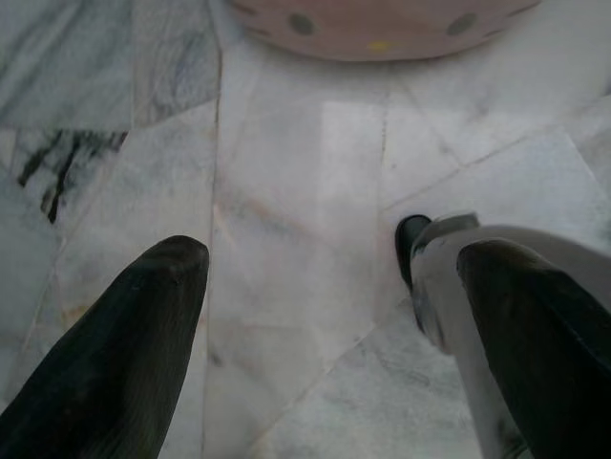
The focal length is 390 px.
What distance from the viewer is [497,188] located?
0.584 metres

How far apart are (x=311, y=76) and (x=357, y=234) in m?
0.256

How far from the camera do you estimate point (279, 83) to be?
601mm

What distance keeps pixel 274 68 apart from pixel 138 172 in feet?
0.905

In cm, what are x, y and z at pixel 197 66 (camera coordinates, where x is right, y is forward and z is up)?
(-17.8, 61.1, 25.6)

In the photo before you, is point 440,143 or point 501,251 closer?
point 501,251

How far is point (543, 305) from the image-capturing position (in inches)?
2.64

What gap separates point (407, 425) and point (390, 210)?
0.343m

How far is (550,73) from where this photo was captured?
22.40 inches

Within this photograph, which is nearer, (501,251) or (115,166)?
(501,251)

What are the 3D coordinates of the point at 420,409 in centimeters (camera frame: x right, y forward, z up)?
(17.8, 61.1, -29.0)

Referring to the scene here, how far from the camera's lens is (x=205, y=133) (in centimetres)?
61.5

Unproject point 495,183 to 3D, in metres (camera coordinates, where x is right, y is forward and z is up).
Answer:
(0.283, 0.584, 0.067)

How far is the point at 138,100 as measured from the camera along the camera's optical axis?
24.50 inches

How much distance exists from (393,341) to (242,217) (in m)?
0.310

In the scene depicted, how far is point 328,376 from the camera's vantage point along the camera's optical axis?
2.035 feet

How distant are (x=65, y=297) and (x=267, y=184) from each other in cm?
40.3

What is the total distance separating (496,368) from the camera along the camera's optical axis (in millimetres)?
85

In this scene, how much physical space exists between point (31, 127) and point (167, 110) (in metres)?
0.241

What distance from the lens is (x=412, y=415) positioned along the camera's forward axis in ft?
2.008

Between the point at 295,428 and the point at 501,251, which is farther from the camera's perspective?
the point at 295,428
